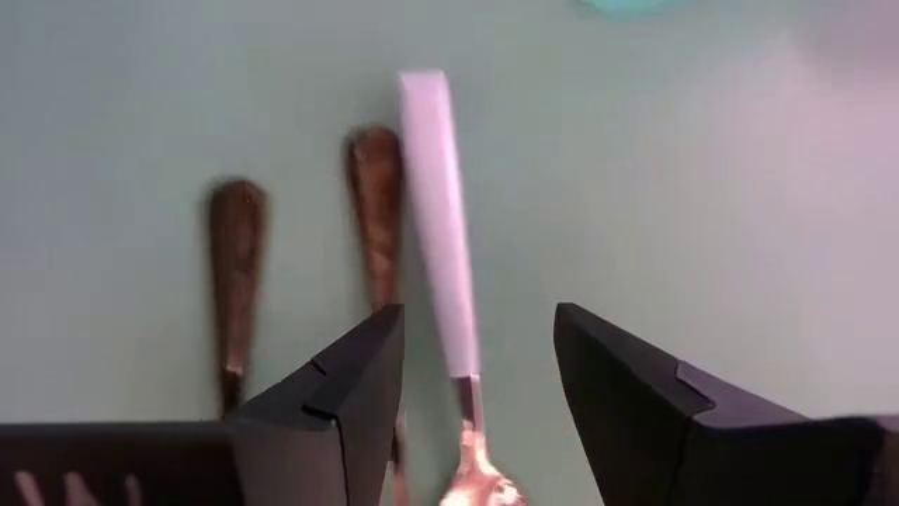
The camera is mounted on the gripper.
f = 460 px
Compared with the jaws, is the pale mint-handled spoon at column 438, row 239 on the left or the right?
Answer: left
How far is it, along the gripper's heading, from the fingertips to the pale mint-handled spoon at column 438, row 239?
Answer: 0.029 m
Vertically, in the tool's frame, how far is it from the tool tip's line to the pale mint-handled spoon at column 438, row 239?
Answer: up by 0.013 m
